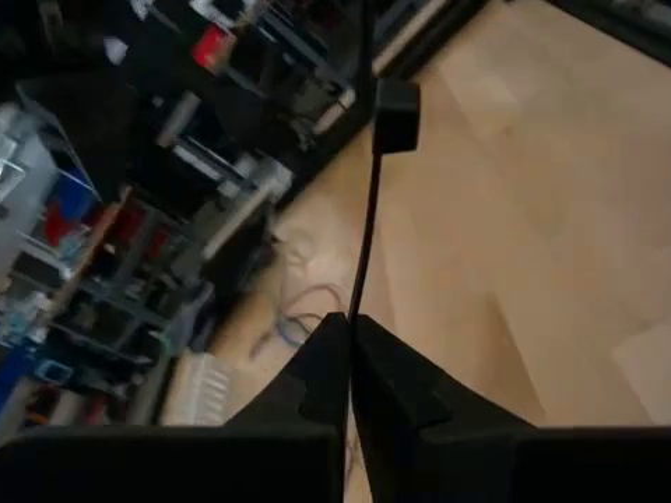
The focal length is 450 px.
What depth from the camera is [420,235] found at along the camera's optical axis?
1.386 feet

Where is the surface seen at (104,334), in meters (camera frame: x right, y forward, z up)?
(-1.974, 3.728, -0.709)

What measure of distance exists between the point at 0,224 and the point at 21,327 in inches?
47.69

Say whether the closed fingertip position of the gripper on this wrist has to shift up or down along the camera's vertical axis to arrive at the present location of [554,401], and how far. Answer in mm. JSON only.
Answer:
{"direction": "down", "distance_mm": 59}

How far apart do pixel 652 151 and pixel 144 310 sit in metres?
3.749

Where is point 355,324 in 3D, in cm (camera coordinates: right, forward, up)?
(0.4, 10.2, -1.6)

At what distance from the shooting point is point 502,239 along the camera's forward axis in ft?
1.112

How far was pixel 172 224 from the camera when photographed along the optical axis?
162.38 inches

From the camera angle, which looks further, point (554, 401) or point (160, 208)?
point (160, 208)

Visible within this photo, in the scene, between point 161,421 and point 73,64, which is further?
point 161,421

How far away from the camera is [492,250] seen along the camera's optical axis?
0.340 m

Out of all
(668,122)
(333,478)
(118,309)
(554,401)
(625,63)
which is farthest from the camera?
(118,309)

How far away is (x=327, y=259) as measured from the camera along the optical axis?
53.8 cm

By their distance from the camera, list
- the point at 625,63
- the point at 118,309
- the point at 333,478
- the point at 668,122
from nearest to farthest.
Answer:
1. the point at 333,478
2. the point at 668,122
3. the point at 625,63
4. the point at 118,309

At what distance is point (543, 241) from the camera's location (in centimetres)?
31.0

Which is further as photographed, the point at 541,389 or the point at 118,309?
the point at 118,309

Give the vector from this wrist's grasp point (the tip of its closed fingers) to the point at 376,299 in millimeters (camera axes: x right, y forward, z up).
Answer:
(34, 311, -24)

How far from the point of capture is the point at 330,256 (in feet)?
1.771

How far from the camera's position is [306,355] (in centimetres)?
8.1

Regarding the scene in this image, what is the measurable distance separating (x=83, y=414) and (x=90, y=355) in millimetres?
574

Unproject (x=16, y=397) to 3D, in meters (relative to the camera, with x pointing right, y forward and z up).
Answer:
(-2.816, 3.780, -1.289)

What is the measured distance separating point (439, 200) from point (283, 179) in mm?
386

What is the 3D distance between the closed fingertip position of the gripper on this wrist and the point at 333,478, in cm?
7.5

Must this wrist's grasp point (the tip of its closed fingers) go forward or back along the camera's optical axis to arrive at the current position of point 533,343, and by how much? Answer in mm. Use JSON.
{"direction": "forward", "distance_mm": 163}

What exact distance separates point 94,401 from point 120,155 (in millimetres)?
4315

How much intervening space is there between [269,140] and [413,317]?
0.421 meters

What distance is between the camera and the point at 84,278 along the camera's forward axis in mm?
3431
